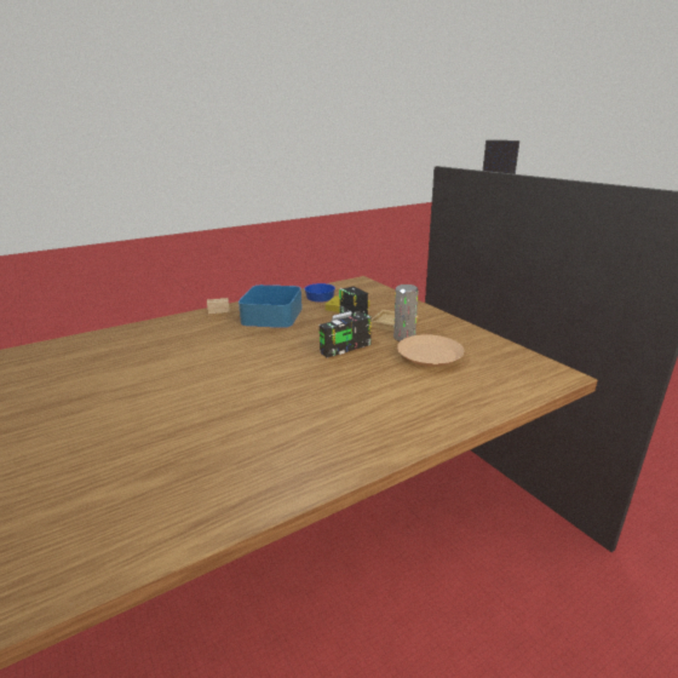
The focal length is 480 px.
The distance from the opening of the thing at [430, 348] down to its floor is 1.5 centimetres.
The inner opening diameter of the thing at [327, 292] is 8.9 centimetres.
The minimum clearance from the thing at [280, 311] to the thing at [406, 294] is 27.4 centimetres.
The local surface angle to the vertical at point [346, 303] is 0°.
